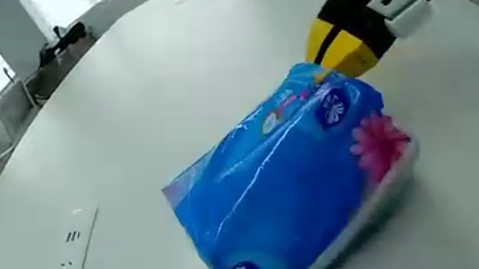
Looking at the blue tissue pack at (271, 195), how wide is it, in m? The blue tissue pack at (271, 195): about 0.075 meters.
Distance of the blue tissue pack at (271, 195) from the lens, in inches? Looks like 4.6 inches.
